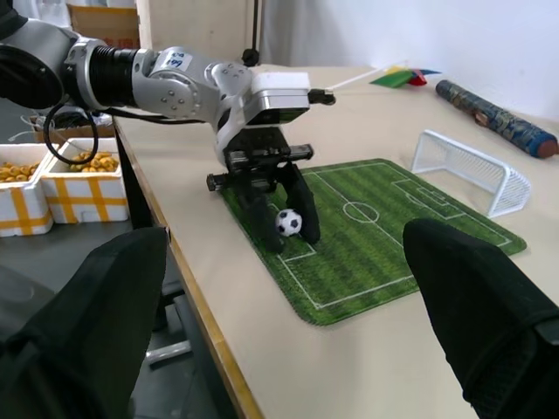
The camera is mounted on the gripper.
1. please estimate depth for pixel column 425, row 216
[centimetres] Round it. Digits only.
34
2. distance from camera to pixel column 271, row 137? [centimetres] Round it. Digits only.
30
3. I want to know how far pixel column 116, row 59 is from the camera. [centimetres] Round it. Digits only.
33
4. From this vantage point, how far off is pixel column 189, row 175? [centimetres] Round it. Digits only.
38
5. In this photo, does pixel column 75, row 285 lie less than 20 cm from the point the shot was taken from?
Yes.
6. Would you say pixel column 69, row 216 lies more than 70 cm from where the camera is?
Yes.
